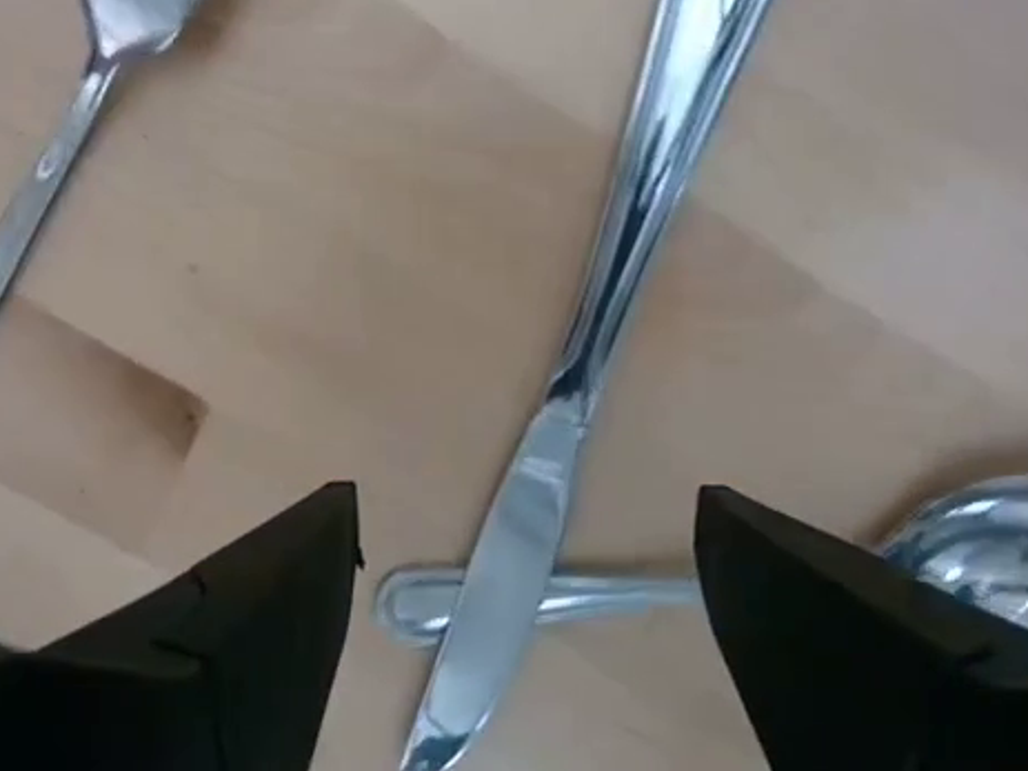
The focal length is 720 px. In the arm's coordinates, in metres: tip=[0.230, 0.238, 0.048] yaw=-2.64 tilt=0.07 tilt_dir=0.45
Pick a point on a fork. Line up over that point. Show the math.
Fork: at (3, 243)
Going straight down, the gripper lands at: (525, 386)
Error right in the picture ≈ -0.111 m
Error up in the picture ≈ 0.030 m
Picture right, in the arm's axes = (cos(yaw), sin(yaw)) = (cos(-2.64), sin(-2.64)) = (-0.877, -0.481)
Picture up, in the arm's axes = (-sin(yaw), cos(yaw)) = (0.481, -0.877)
Move = error right × picture right + error up × picture up = -0.111 × (-0.877, -0.481) + 0.030 × (0.481, -0.877) = (0.112, 0.027) m
Target = tip + move = (0.230, 0.238) + (0.112, 0.027) = (0.342, 0.265) m
Distance to move = √(0.112² + 0.027²) = 0.115 m
Lined up already (within 0.02 m)? 0.115 ≥ 0.02, so no
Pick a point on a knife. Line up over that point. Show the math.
Knife: at (605, 314)
Going straight down, the gripper lands at: (525, 386)
Error right in the picture ≈ 0.017 m
Error up in the picture ≈ 0.016 m
Picture right, in the arm's axes = (cos(yaw), sin(yaw)) = (cos(-2.64), sin(-2.64)) = (-0.877, -0.481)
Picture up, in the arm's axes = (-sin(yaw), cos(yaw)) = (0.481, -0.877)
Move = error right × picture right + error up × picture up = 0.017 × (-0.877, -0.481) + 0.016 × (0.481, -0.877) = (-0.007, -0.022) m
Target = tip + move = (0.230, 0.238) + (-0.007, -0.022) = (0.223, 0.216) m
Distance to move = √((-0.007)² + (-0.022)²) = 0.023 m
Lined up already (within 0.02 m)? 0.023 ≥ 0.02, so no
